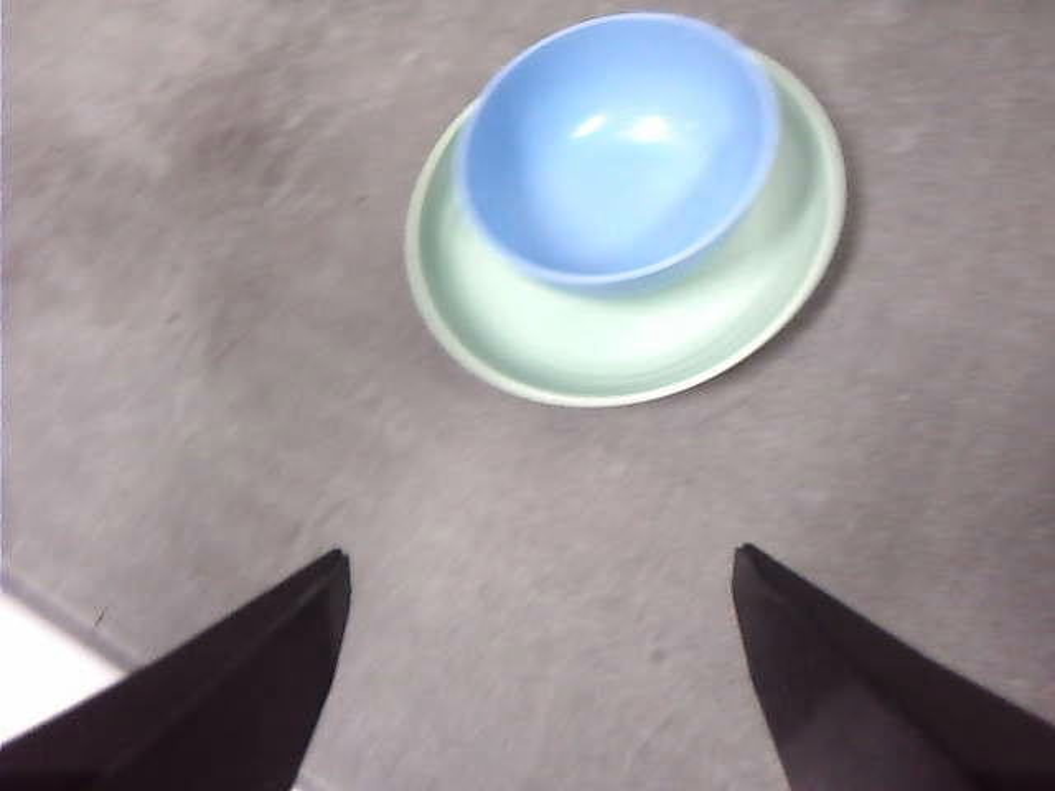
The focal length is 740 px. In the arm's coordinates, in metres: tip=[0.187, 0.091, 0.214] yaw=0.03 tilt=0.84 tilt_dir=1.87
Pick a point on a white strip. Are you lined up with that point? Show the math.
White strip: pixel (33, 676)
Spot straight below the gripper: (677, 667)
Gap right in the image ≈ -0.303 m
Gap up in the image ≈ -0.003 m
Image right, in the arm's axes = (cos(yaw), sin(yaw)) = (cos(0.03), sin(0.03)) = (1.000, 0.030)
Image up, in the arm's axes = (-sin(yaw), cos(yaw)) = (-0.030, 1.000)
Move = gap right × image right + gap up × image up = -0.303 × (1.000, 0.030) + (-0.003) × (-0.030, 1.000) = (-0.303, -0.012) m
Target = tip + move = (0.187, 0.091) + (-0.303, -0.012) = (-0.116, 0.079) m
Length of the move = √((-0.303)² + (-0.012)²) = 0.303 m
Lined up (within 0.02 m)? 0.303 ≥ 0.02, so no
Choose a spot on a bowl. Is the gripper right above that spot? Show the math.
Bowl: pixel (618, 139)
Spot straight below the gripper: (677, 667)
Gap right in the image ≈ -0.012 m
Gap up in the image ≈ 0.259 m
Image right, in the arm's axes = (cos(yaw), sin(yaw)) = (cos(0.03), sin(0.03)) = (1.000, 0.030)
Image up, in the arm's axes = (-sin(yaw), cos(yaw)) = (-0.030, 1.000)
Move = gap right × image right + gap up × image up = -0.012 × (1.000, 0.030) + 0.259 × (-0.030, 1.000) = (-0.020, 0.259) m
Target = tip + move = (0.187, 0.091) + (-0.020, 0.259) = (0.167, 0.350) m
Length of the move = √((-0.020)² + 0.259²) = 0.260 m
Lined up (within 0.02 m)? 0.260 ≥ 0.02, so no
